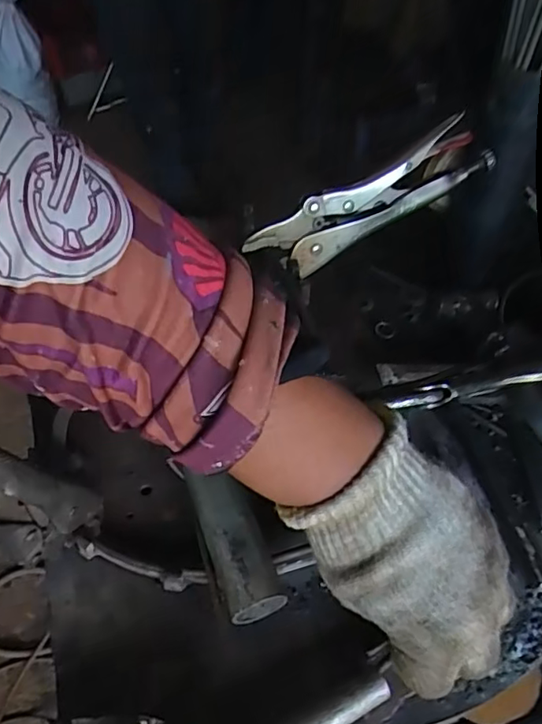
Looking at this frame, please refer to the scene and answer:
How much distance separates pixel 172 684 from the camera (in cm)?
32.1

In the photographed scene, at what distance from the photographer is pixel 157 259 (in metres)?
0.192

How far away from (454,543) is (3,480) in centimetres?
20.4

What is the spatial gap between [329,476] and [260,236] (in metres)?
0.190

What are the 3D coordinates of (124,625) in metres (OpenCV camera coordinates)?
(-0.086, 0.155, 0.340)

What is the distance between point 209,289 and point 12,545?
6.66 inches

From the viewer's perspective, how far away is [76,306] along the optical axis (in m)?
0.182

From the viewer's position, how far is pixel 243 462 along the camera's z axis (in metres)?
0.238

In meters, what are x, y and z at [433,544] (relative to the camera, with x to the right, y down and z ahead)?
(0.074, 0.083, 0.261)

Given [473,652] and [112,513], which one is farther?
[112,513]

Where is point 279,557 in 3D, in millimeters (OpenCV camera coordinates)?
(5, 118, 347)

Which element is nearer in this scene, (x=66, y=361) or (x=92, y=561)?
(x=66, y=361)

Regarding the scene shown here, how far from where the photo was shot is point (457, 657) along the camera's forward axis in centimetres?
26.4

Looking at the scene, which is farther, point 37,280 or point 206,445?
point 206,445

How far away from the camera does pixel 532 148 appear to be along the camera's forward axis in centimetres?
42.6

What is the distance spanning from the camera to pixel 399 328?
1.736 ft

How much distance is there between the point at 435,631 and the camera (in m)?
0.257

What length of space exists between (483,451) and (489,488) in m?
0.034

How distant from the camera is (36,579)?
118.6 cm

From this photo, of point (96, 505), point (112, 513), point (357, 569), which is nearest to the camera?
point (357, 569)

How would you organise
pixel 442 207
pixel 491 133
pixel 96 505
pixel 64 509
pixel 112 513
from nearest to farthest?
pixel 64 509 < pixel 96 505 < pixel 112 513 < pixel 491 133 < pixel 442 207

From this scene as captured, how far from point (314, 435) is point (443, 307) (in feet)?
0.996

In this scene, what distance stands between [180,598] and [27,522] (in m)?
0.113
